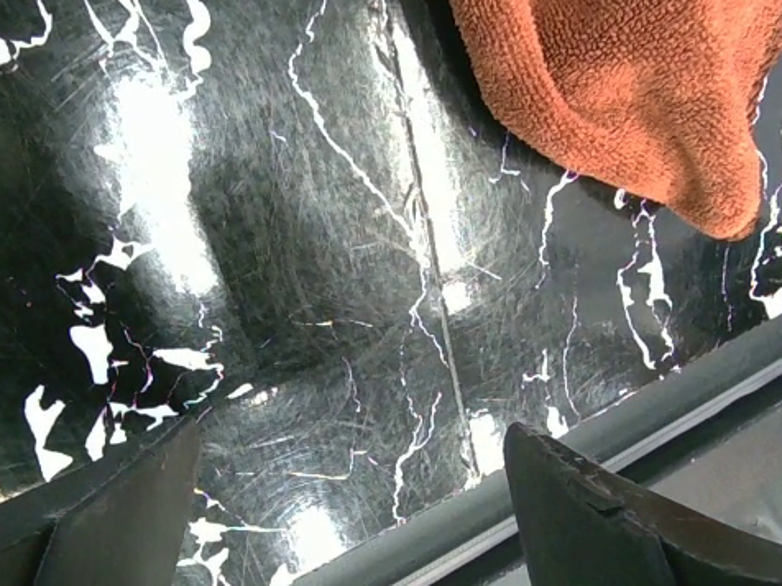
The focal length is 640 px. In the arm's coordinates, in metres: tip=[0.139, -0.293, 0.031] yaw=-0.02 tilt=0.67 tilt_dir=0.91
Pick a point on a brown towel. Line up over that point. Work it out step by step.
Brown towel: at (625, 66)
Going straight down, the gripper lands at: (312, 404)
Offset right in the image ≈ 0.071 m
Offset up in the image ≈ 0.084 m
Image right, in the arm's axes = (cos(yaw), sin(yaw)) = (cos(-0.02), sin(-0.02)) = (1.000, -0.020)
Image up, in the arm's axes = (-sin(yaw), cos(yaw)) = (0.020, 1.000)
Move = offset right × image right + offset up × image up = 0.071 × (1.000, -0.020) + 0.084 × (0.020, 1.000) = (0.073, 0.083) m
New position = tip + move = (0.139, -0.293) + (0.073, 0.083) = (0.212, -0.210) m
Length of the move = √(0.073² + 0.083²) = 0.111 m
Already lined up (within 0.02 m)? 0.111 ≥ 0.02, so no
